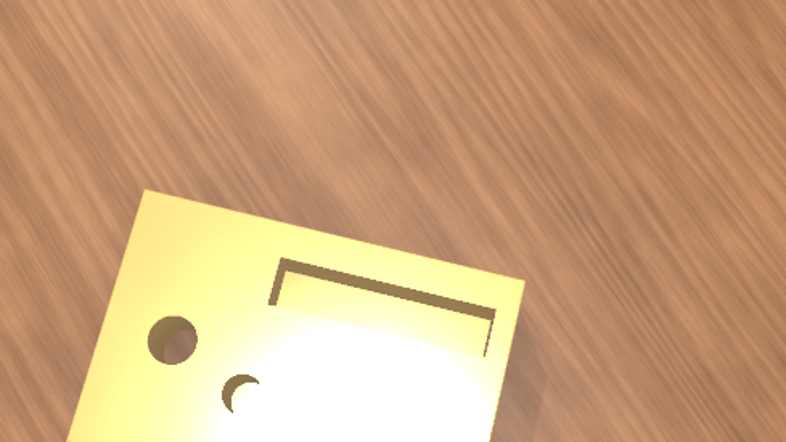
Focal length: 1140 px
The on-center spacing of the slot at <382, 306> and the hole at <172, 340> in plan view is 0.080 meters.
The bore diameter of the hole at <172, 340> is 0.019 meters.
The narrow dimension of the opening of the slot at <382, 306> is 0.019 meters.
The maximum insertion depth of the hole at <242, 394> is 0.027 meters.
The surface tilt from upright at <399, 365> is 90°.
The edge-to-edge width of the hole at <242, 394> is 0.015 meters.
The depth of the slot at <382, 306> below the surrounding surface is 0.024 meters.
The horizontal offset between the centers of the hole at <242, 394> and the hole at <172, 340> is 0.034 meters.
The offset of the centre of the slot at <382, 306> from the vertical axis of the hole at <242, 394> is 0.062 meters.
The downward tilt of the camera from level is 75°.
